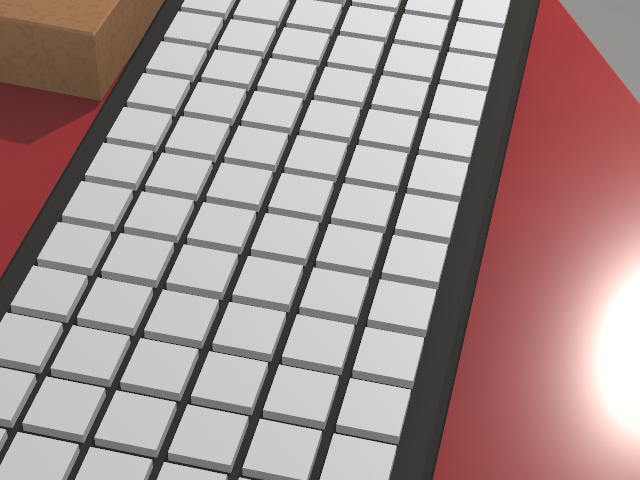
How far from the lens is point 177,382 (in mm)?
360

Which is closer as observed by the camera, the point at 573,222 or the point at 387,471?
the point at 387,471

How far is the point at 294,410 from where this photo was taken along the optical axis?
0.354 metres

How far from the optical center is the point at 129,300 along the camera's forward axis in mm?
381

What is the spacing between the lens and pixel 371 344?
14.61 inches

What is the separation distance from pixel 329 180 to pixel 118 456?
121mm

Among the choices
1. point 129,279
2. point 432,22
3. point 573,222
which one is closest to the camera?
point 129,279

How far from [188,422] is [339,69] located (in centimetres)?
15.7

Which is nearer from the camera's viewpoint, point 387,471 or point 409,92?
point 387,471

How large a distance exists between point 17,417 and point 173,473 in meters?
0.045

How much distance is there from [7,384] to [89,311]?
3.2cm

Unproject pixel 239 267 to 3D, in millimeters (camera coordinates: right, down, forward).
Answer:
(-23, 8, 396)

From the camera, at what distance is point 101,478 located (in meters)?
0.337

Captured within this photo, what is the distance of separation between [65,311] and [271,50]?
0.139m

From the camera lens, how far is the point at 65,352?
367mm

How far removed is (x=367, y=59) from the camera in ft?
1.534

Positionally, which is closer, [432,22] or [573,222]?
[573,222]

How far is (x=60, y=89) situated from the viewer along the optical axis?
47.6 centimetres

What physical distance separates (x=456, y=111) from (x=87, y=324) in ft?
0.467

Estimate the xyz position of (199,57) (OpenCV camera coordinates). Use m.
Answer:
(-0.040, -0.061, 0.467)

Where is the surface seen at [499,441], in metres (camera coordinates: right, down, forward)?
(0.048, 0.053, 0.371)

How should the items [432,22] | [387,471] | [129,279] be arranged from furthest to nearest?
[432,22] → [129,279] → [387,471]

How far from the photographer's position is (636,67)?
1.927 m
